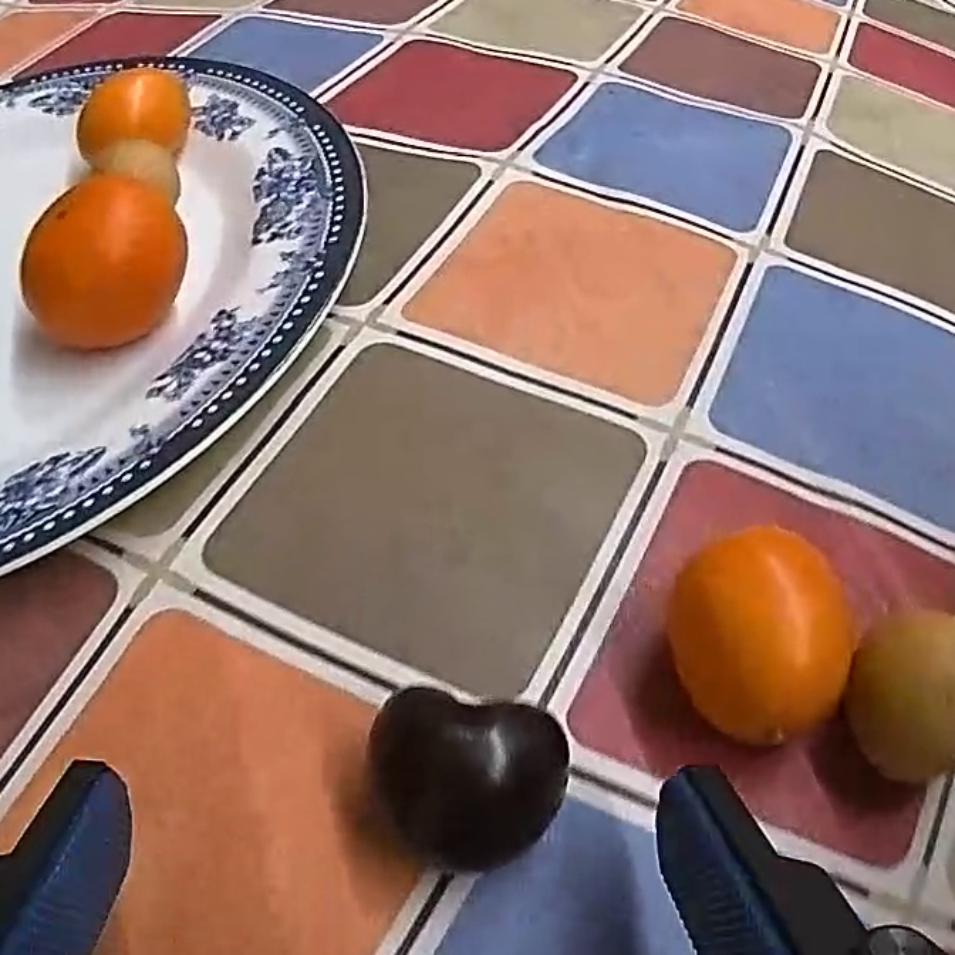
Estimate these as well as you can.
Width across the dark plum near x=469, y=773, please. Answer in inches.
Somewhere near 1.1 inches.

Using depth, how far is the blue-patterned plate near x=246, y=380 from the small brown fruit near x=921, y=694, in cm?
Around 13.4 centimetres, point to point.

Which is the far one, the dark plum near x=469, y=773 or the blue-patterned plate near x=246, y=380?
I think the blue-patterned plate.

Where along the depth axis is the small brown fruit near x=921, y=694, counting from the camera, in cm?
It's about 11.8 centimetres away.

